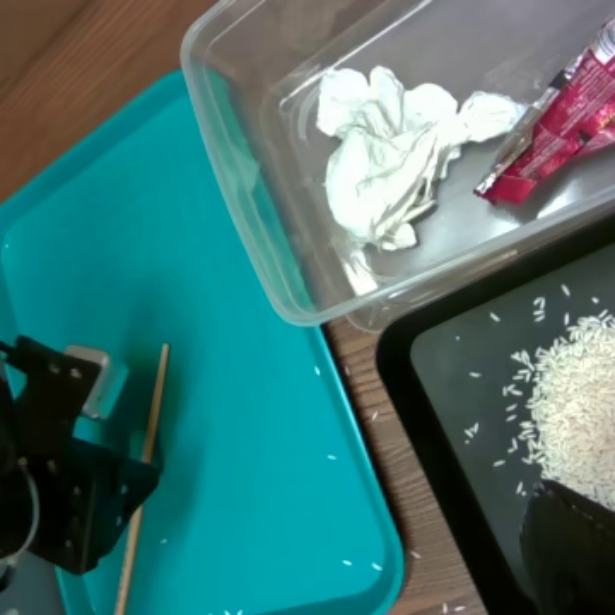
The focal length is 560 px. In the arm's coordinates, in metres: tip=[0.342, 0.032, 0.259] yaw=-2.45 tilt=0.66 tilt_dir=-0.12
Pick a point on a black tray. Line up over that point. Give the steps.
Black tray: at (443, 342)
Going straight down, the gripper lands at: (466, 378)
Error right in the picture: about -0.013 m
Error up in the picture: about 0.021 m
Picture right, in the arm's axes = (cos(yaw), sin(yaw)) = (cos(-2.45), sin(-2.45)) = (-0.770, -0.638)
Picture up, in the arm's axes = (-sin(yaw), cos(yaw)) = (0.638, -0.770)
Move = error right * picture right + error up * picture up = -0.013 * (-0.770, -0.638) + 0.021 * (0.638, -0.770) = (0.023, -0.008) m
Goal = tip + move = (0.342, 0.032) + (0.023, -0.008) = (0.365, 0.024) m
Distance to move = sqrt(0.023^2 + (-0.008)^2) = 0.024 m
Lined up before the move (within 0.02 m)? 0.024 >= 0.02, so no
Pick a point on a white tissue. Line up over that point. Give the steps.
White tissue: at (402, 128)
Going straight down, the gripper lands at: (466, 378)
Error right in the picture: about -0.033 m
Error up in the picture: about 0.150 m
Picture right, in the arm's axes = (cos(yaw), sin(yaw)) = (cos(-2.45), sin(-2.45)) = (-0.770, -0.638)
Picture up, in the arm's axes = (-sin(yaw), cos(yaw)) = (0.638, -0.770)
Move = error right * picture right + error up * picture up = -0.033 * (-0.770, -0.638) + 0.150 * (0.638, -0.770) = (0.121, -0.094) m
Goal = tip + move = (0.342, 0.032) + (0.121, -0.094) = (0.463, -0.062) m
Distance to move = sqrt(0.121^2 + (-0.094)^2) = 0.153 m
Lined up before the move (within 0.02 m)? 0.153 >= 0.02, so no
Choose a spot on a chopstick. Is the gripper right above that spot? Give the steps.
Chopstick: at (163, 368)
Going straight down, the gripper lands at: (466, 378)
Error right in the picture: about -0.225 m
Error up in the picture: about -0.003 m
Picture right, in the arm's axes = (cos(yaw), sin(yaw)) = (cos(-2.45), sin(-2.45)) = (-0.770, -0.638)
Picture up, in the arm's axes = (-sin(yaw), cos(yaw)) = (0.638, -0.770)
Move = error right * picture right + error up * picture up = -0.225 * (-0.770, -0.638) + (-0.003) * (0.638, -0.770) = (0.171, 0.146) m
Goal = tip + move = (0.342, 0.032) + (0.171, 0.146) = (0.513, 0.178) m
Distance to move = sqrt(0.171^2 + 0.146^2) = 0.225 m
Lined up (within 0.02 m)? 0.225 >= 0.02, so no
